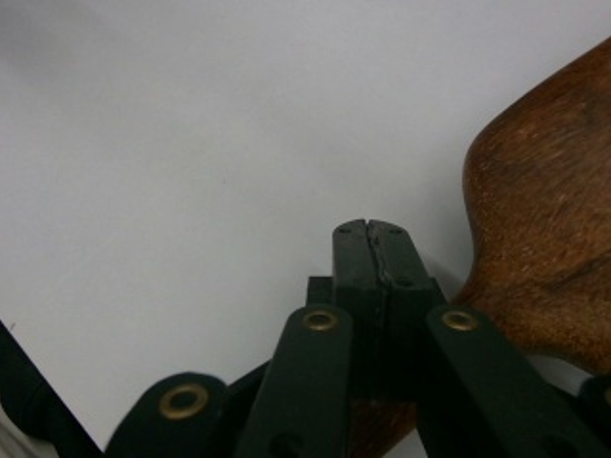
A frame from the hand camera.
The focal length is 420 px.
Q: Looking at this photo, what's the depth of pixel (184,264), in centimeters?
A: 13.4
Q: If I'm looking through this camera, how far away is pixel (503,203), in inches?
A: 3.7
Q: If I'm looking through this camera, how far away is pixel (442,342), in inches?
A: 2.4
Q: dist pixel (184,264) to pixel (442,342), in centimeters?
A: 9.4
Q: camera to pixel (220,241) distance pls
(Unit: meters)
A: 0.135
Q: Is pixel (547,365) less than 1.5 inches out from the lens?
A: No.
